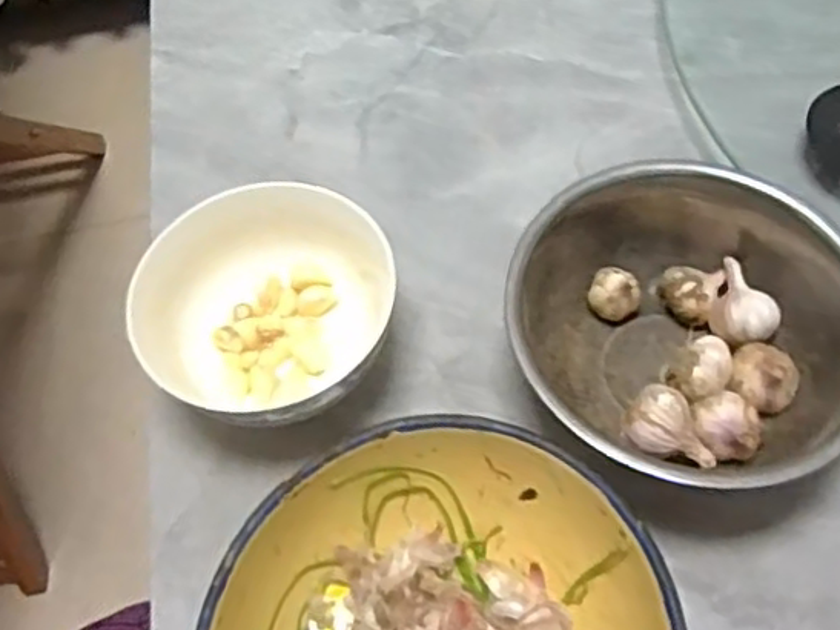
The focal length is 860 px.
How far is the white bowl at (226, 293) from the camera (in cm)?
48.2
